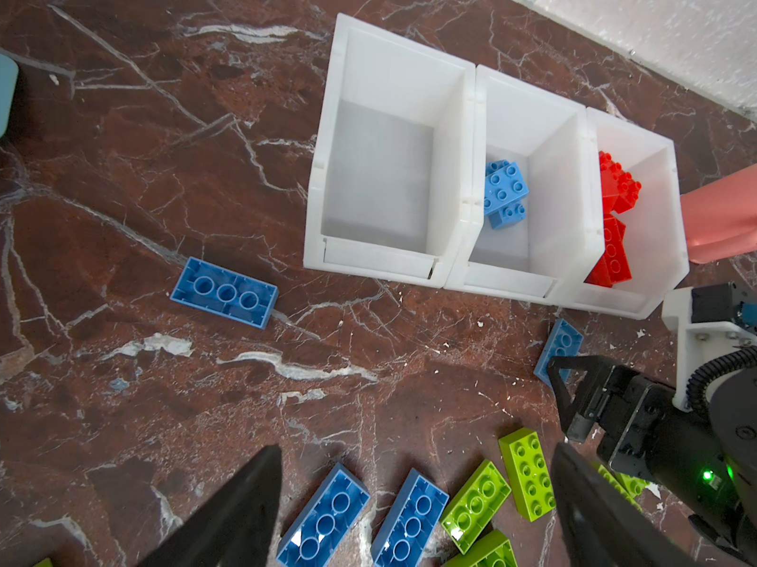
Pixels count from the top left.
[INFO] TCP move to the lime green brick near [469, 511] (L/R, U/D, F/B) (cm; use signs: + is right and down and forward): 4.9, 20.0, 10.1
[INFO] range to the blue brick near [210, 288] from gripper tips (cm): 21.5
